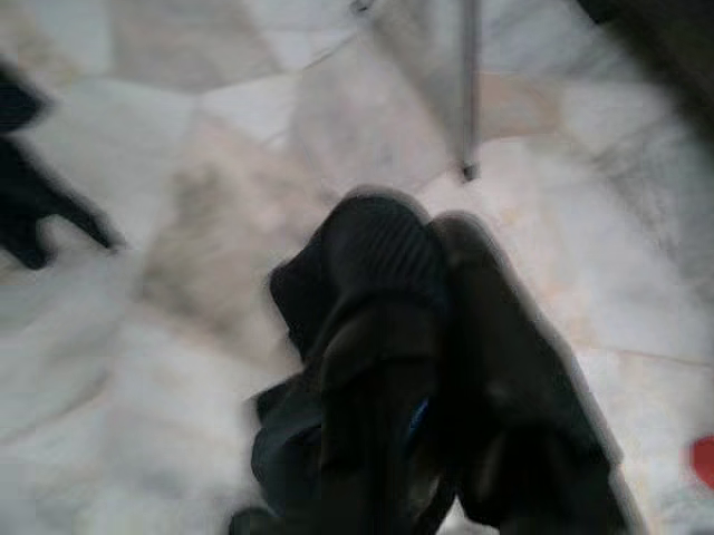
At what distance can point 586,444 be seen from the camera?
8.5cm

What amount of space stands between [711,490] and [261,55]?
40.40 inches

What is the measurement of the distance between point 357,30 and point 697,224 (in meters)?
0.722

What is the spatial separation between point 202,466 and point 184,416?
7.3cm

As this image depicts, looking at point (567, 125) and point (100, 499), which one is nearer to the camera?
point (100, 499)

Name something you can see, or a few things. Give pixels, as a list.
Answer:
- dark garment [336, 380]

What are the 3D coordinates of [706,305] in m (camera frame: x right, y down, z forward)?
(0.604, 0.077, 0.772)

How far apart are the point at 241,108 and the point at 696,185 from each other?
2.763ft

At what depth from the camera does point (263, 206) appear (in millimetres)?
748

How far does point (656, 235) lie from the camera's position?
79.6 cm

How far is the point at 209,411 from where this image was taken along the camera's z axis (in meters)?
0.638

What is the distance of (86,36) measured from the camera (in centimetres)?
82.2

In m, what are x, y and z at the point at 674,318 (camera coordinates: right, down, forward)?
(0.541, 0.097, 0.761)

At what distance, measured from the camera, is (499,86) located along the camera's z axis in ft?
2.760

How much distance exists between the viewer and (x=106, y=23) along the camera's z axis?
83.0 cm

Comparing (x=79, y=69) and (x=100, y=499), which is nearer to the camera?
(x=100, y=499)

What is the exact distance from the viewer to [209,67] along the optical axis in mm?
818
